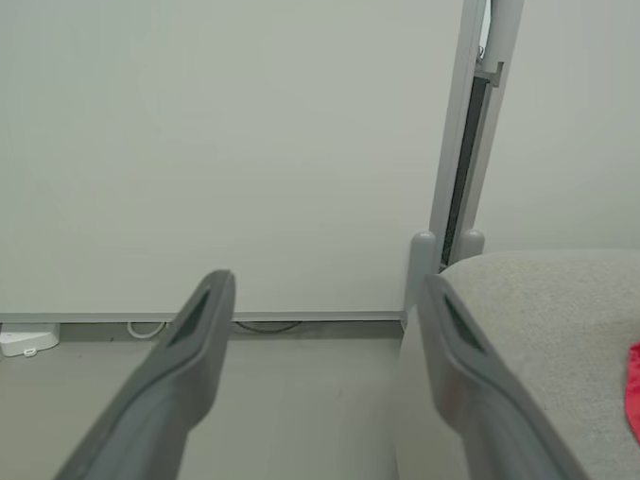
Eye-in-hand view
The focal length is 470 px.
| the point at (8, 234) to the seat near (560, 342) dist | 0.777 meters. |
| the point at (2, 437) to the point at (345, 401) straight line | 0.514 meters. |
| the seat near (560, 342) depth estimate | 0.338 meters. |
